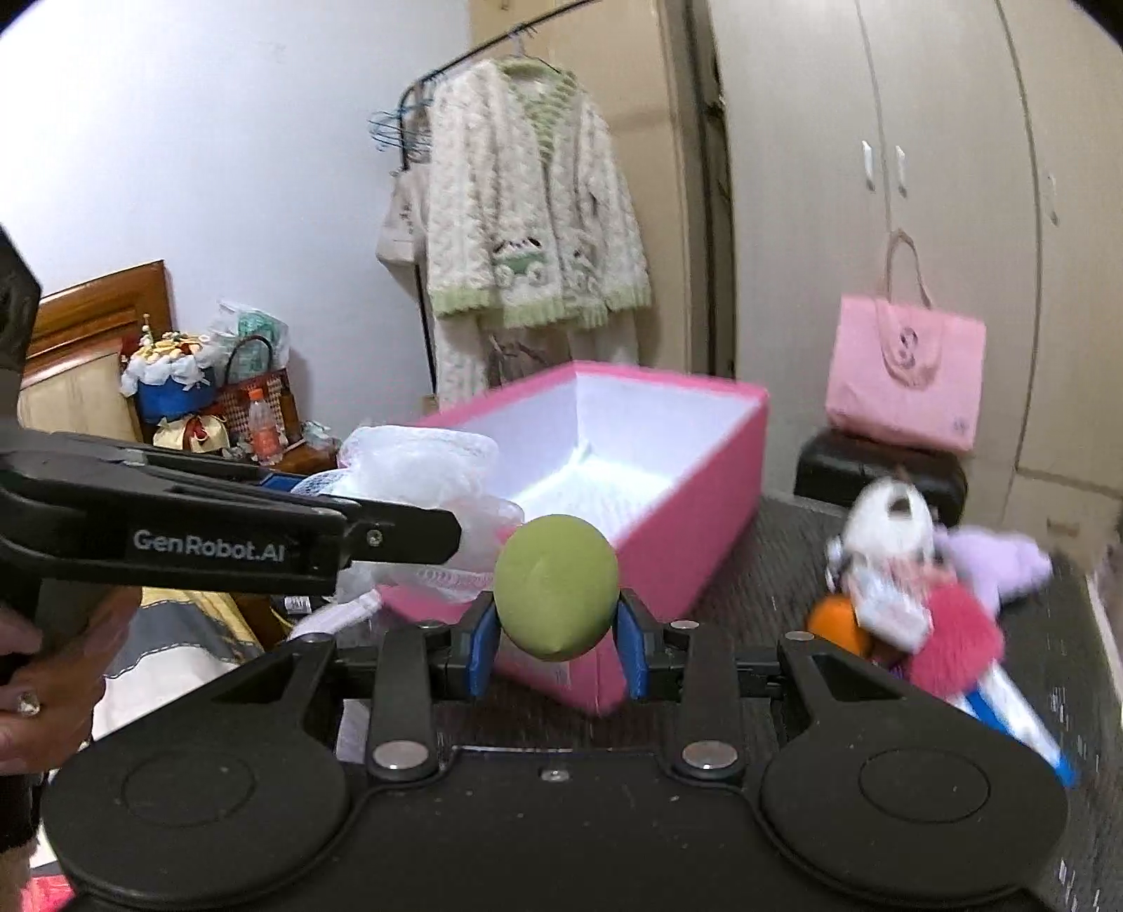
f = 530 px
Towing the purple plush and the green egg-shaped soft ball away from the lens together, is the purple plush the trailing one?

No

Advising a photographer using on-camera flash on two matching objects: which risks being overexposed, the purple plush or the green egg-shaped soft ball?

The green egg-shaped soft ball

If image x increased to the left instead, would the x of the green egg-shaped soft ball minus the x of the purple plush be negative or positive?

Positive

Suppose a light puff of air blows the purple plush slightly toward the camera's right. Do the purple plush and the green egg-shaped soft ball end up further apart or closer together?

Further apart

